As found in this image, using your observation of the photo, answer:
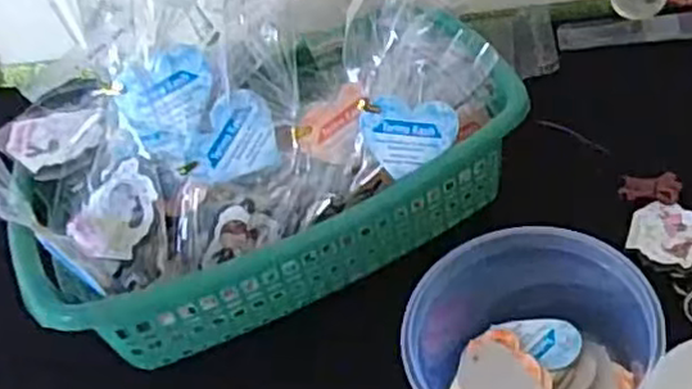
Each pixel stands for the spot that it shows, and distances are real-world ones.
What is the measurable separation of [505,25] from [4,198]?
0.33 m

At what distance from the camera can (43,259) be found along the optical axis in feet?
1.24

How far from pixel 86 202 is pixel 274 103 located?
0.348ft

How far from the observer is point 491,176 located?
405 mm

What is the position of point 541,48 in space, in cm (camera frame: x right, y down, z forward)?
(12.9, -9.6, 49.8)

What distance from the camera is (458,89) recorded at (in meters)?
0.38

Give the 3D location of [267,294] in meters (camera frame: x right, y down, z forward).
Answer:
(-0.034, 0.045, 0.381)

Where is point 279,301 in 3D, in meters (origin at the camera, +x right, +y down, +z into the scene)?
(-0.029, 0.049, 0.387)

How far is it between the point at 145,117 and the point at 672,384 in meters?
0.25

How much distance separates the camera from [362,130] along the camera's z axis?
0.36m

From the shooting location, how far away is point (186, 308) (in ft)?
1.21

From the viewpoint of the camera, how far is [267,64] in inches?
14.02

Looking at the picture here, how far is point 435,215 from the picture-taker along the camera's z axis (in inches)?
15.64

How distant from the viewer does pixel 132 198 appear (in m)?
0.38

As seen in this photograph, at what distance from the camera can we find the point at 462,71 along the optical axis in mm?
386
